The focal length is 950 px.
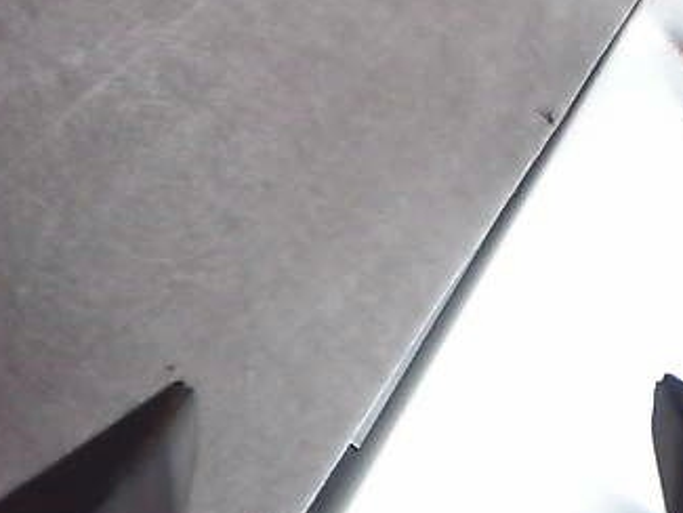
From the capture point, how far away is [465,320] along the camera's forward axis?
0.37m

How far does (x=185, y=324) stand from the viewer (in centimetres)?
32.3

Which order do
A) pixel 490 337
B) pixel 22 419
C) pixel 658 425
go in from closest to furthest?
pixel 658 425, pixel 22 419, pixel 490 337

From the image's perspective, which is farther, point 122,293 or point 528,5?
point 528,5

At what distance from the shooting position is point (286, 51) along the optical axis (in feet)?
1.22

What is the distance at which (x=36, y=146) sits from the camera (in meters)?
0.32

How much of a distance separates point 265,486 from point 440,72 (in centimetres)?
18.8

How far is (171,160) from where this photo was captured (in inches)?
13.30

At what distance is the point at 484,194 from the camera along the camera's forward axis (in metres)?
0.40

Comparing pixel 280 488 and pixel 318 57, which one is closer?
pixel 280 488

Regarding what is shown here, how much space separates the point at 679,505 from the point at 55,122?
0.26 metres

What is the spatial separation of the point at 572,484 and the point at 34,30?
256 millimetres

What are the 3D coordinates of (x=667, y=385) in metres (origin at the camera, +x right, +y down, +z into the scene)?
(0.040, 0.016, 0.117)

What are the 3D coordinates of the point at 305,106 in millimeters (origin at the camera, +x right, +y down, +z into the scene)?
(-14, -58, 369)

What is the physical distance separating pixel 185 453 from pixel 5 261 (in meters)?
0.20

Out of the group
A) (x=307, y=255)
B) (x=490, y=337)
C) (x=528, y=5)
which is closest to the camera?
(x=307, y=255)

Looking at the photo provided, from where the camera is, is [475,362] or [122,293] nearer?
[122,293]

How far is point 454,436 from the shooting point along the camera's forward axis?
353 millimetres

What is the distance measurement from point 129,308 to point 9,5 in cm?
11.2

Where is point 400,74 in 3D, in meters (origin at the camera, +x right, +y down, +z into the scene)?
(0.024, -0.076, 0.395)

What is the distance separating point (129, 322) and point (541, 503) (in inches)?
6.47

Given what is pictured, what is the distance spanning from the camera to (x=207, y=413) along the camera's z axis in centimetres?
31.7

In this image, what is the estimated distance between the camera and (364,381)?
344 mm
